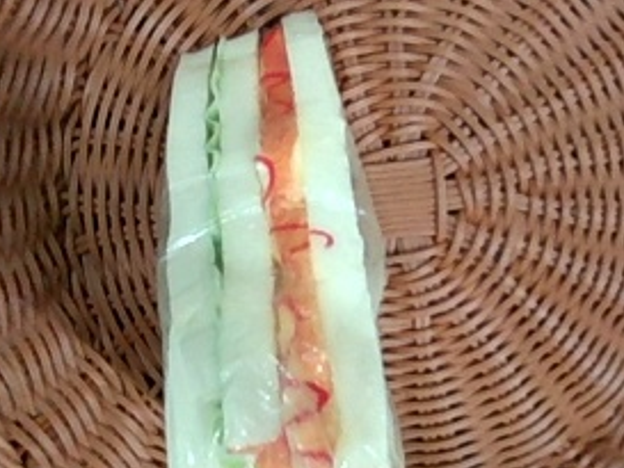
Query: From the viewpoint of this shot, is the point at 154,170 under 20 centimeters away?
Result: no
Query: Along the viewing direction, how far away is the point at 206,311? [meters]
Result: 0.209 meters
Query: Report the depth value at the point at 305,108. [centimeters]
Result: 24.2 centimeters
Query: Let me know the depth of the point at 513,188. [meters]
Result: 0.285 meters
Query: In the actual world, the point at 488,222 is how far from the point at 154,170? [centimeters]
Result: 11.0 centimeters
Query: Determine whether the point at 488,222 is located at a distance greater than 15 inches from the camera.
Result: no
